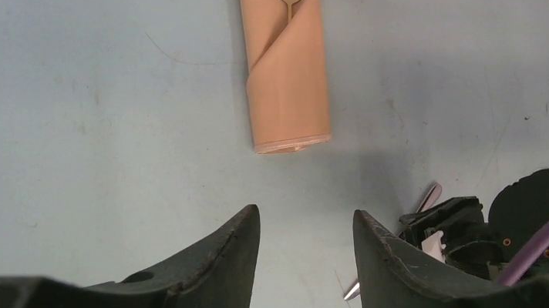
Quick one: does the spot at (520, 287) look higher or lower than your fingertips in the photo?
Lower
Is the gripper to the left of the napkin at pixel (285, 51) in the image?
No
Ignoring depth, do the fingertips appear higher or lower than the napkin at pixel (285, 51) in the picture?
Lower
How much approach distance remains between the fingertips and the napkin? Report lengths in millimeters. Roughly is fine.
Approximately 232 mm
